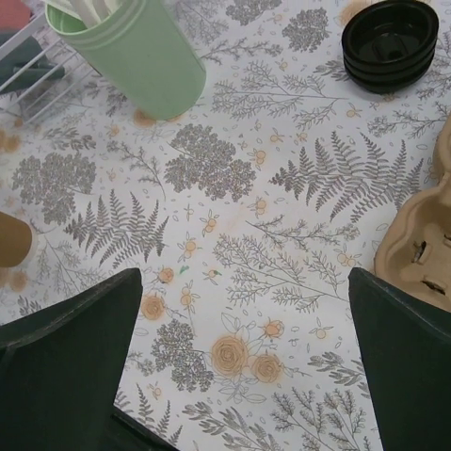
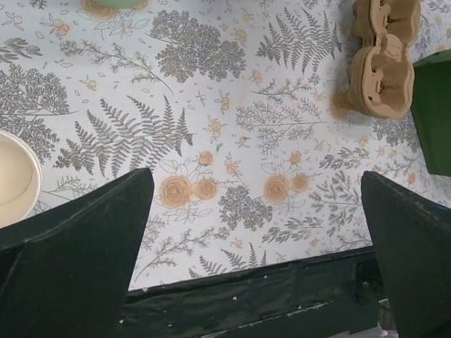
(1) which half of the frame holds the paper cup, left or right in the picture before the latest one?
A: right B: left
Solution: B
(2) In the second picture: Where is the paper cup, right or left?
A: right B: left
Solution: B
